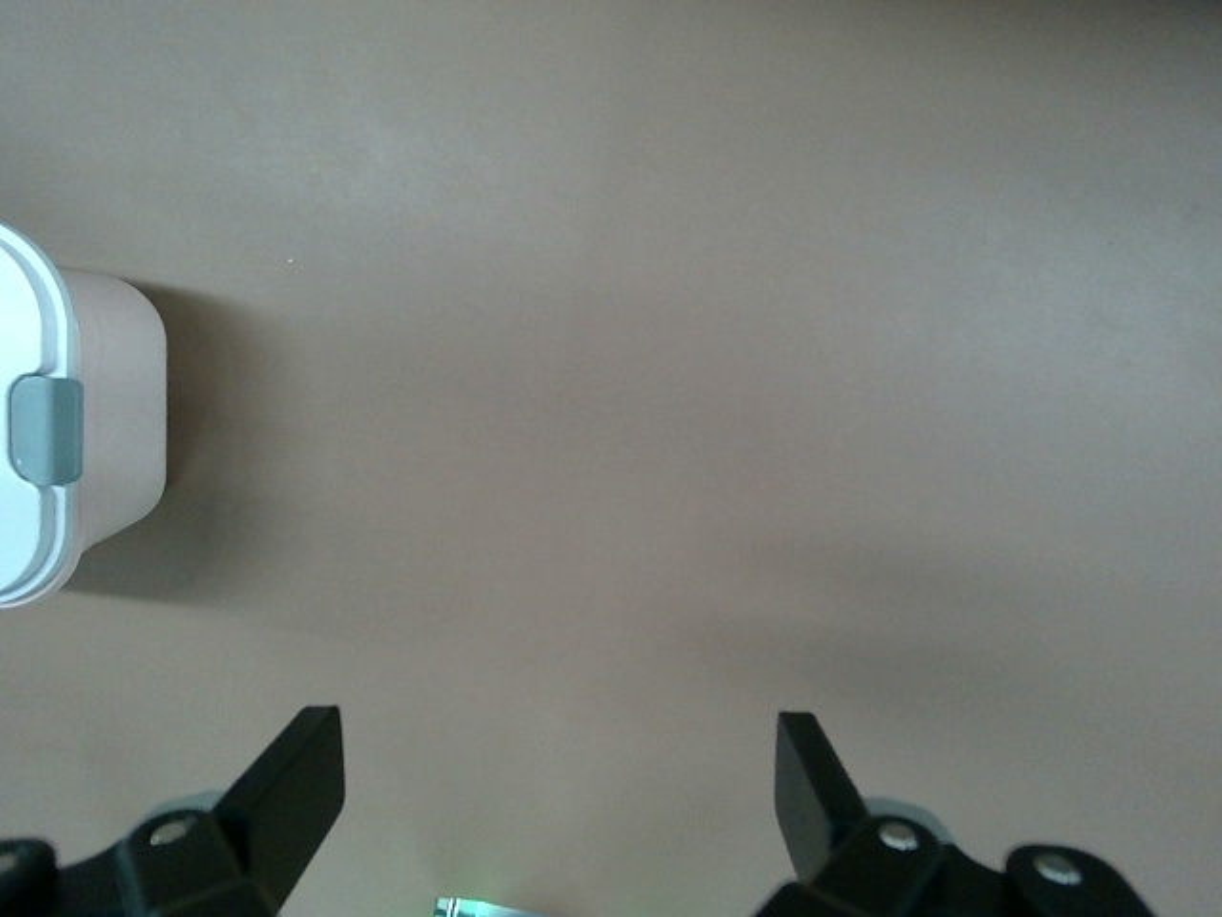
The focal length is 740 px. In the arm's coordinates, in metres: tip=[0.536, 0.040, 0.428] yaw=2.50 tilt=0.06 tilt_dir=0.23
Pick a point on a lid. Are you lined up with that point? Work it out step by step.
Lid: pixel (41, 386)
Going straight down, the gripper lands at: (617, 449)
Error right in the image ≈ -0.334 m
Error up in the image ≈ 0.063 m
Image right, in the arm's axes = (cos(yaw), sin(yaw)) = (cos(2.50), sin(2.50)) = (-0.801, 0.598)
Image up, in the arm's axes = (-sin(yaw), cos(yaw)) = (-0.598, -0.801)
Move = error right * image right + error up * image up = -0.334 * (-0.801, 0.598) + 0.063 * (-0.598, -0.801) = (0.230, -0.250) m
Goal = tip + move = (0.536, 0.040) + (0.230, -0.250) = (0.766, -0.210) m
Distance to move = sqrt(0.230^2 + (-0.250)^2) = 0.340 m
Lined up (within 0.02 m)? 0.340 >= 0.02, so no
